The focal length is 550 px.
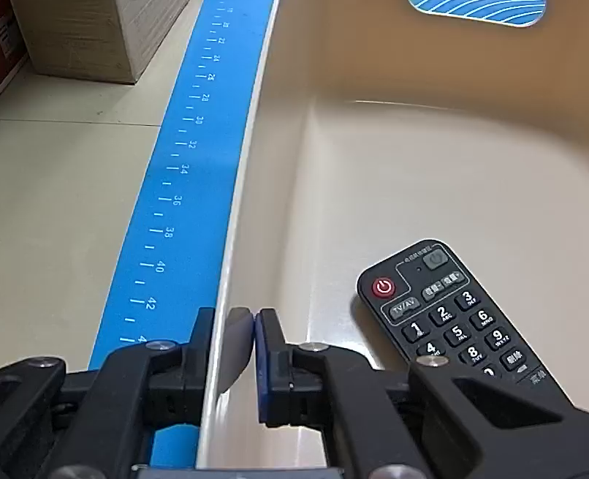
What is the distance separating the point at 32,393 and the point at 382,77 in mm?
273

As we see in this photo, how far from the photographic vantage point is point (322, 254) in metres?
0.255

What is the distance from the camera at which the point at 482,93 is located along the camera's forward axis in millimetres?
305

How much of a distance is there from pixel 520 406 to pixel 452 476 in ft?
0.051

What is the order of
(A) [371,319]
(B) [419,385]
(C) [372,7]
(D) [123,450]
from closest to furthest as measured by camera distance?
1. (D) [123,450]
2. (B) [419,385]
3. (A) [371,319]
4. (C) [372,7]

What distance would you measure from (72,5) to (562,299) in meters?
0.926

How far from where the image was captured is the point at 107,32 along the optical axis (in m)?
0.903

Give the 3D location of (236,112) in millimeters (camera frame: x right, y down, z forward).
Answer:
(-34, -75, 315)

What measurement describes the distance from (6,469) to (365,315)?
18.9 centimetres

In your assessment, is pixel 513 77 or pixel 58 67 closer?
pixel 513 77

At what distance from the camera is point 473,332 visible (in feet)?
0.713

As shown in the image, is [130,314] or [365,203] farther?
[365,203]

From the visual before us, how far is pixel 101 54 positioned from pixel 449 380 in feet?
3.363

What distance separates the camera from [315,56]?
0.279 m

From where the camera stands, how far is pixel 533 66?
0.946 feet

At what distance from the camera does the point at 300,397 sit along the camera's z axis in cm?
9.3

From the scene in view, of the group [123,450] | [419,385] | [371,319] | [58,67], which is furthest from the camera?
[58,67]

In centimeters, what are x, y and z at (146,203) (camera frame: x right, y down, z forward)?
(-7.7, -1.8, 27.9)

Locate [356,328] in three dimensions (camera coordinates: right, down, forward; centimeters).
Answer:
(2.7, 3.9, 23.3)

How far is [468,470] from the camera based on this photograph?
69 millimetres

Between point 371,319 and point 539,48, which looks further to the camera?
point 539,48

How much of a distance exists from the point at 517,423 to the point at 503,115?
10.65 inches

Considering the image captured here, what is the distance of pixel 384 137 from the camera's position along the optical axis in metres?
0.299
